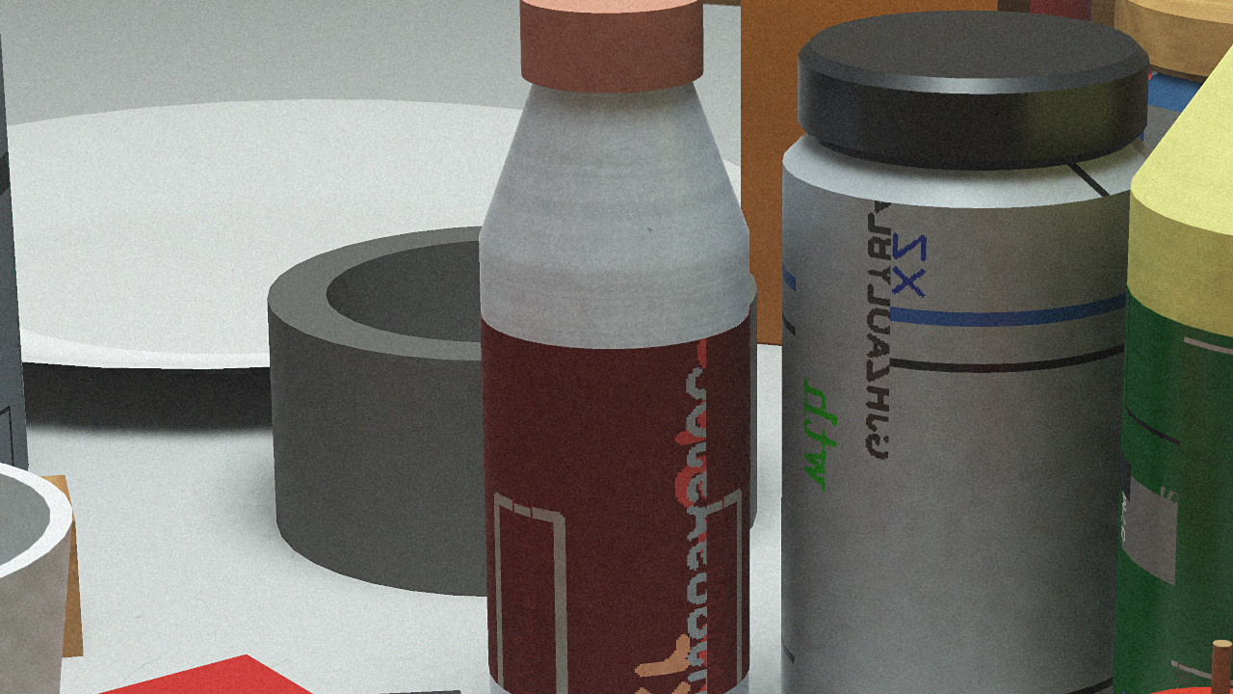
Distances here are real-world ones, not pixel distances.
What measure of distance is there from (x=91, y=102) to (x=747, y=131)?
33.4 centimetres

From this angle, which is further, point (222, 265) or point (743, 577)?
point (222, 265)

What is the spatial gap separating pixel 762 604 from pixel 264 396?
173 mm

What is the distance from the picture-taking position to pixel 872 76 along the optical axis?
1.812ft

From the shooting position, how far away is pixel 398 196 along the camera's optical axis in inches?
37.34

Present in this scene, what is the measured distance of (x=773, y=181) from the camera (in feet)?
2.666

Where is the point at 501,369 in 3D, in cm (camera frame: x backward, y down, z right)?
(-56.8, 0.4, -1.9)

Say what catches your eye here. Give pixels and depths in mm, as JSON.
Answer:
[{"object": "jar", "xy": [956, 353], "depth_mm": 555}]

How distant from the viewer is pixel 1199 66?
67.1 centimetres

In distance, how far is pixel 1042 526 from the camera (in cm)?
56.5

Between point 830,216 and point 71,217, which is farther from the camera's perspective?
point 71,217

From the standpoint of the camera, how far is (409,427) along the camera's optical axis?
66.2 cm

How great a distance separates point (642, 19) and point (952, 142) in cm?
5.3

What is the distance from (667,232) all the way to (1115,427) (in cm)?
8.2

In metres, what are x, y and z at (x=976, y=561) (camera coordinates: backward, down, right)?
(-0.566, 0.035, 0.059)

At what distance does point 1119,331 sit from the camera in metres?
0.564

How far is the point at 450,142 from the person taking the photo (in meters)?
0.972

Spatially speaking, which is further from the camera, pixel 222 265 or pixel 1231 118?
pixel 222 265
